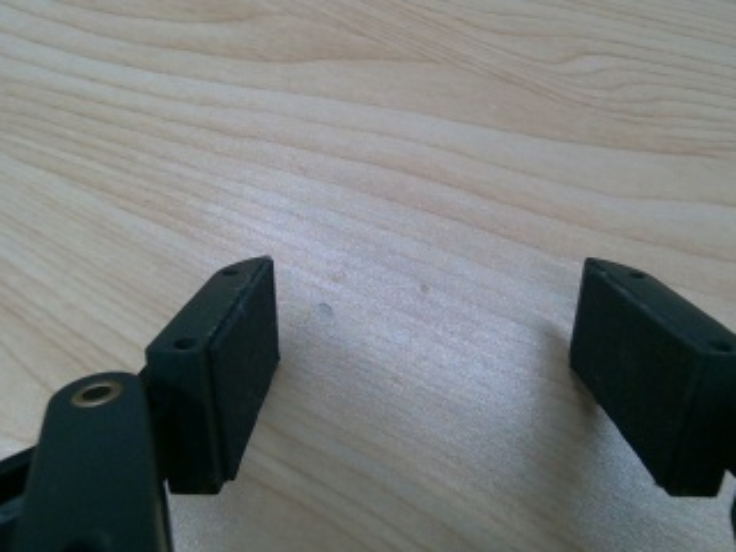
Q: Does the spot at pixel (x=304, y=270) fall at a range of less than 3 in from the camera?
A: no
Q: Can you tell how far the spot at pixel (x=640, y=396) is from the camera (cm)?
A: 7.2 cm
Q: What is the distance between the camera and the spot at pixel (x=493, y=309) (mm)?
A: 110 mm
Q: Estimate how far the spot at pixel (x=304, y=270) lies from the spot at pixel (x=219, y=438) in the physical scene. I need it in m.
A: 0.055 m
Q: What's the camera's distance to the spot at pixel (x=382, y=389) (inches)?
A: 4.0 in
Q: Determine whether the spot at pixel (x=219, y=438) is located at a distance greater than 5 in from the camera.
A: no
